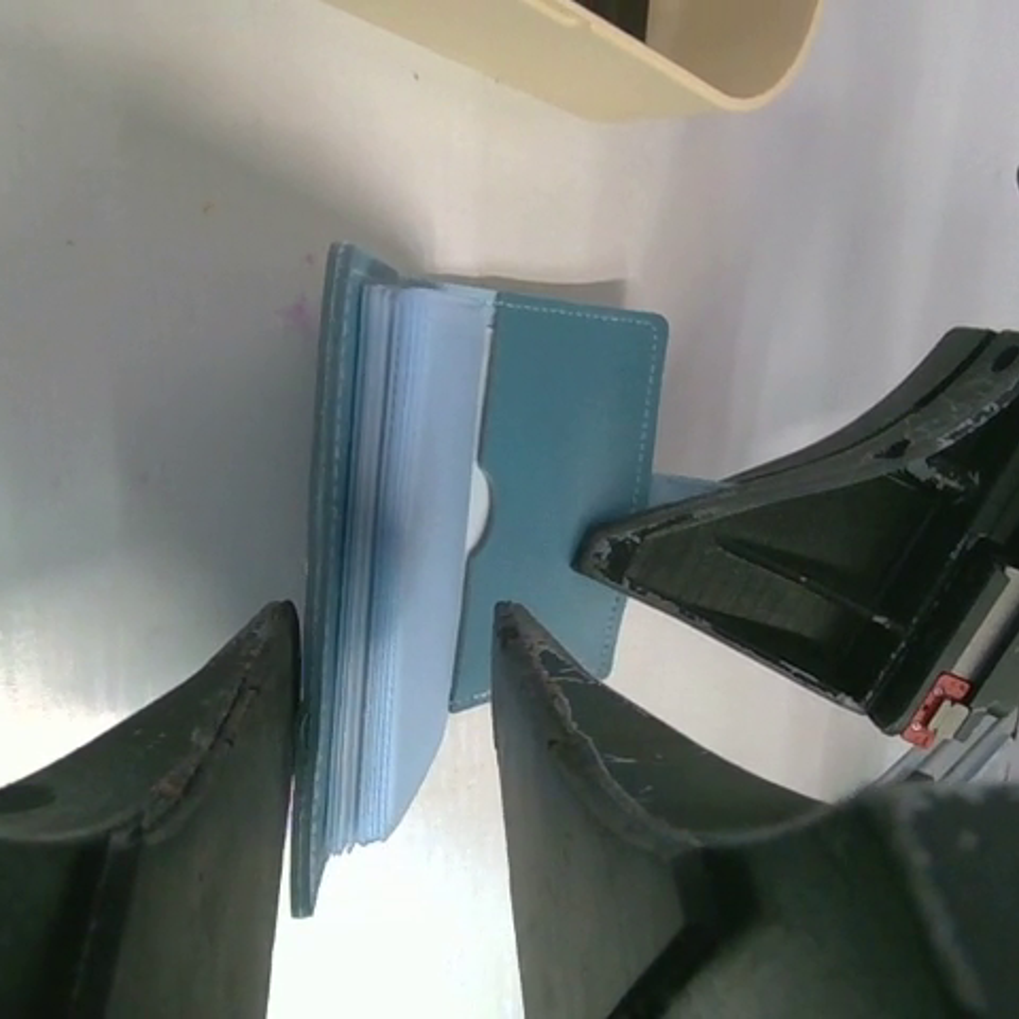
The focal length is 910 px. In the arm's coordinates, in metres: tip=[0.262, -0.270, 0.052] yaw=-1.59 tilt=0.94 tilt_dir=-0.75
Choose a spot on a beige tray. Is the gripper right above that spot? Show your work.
Beige tray: at (720, 58)
Spot straight below the gripper: (393, 621)
Error right in the image ≈ 0.114 m
Error up in the image ≈ 0.105 m
Image right, in the arm's axes = (cos(yaw), sin(yaw)) = (cos(-1.59), sin(-1.59)) = (-0.019, -1.000)
Image up, in the arm's axes = (-sin(yaw), cos(yaw)) = (1.000, -0.019)
Move = error right · image right + error up · image up = 0.114 · (-0.019, -1.000) + 0.105 · (1.000, -0.019) = (0.103, -0.116) m
Target = tip + move = (0.262, -0.270) + (0.103, -0.116) = (0.365, -0.386) m
Length of the move = √(0.103² + (-0.116)²) = 0.155 m
Lined up (within 0.02 m)? 0.155 ≥ 0.02, so no
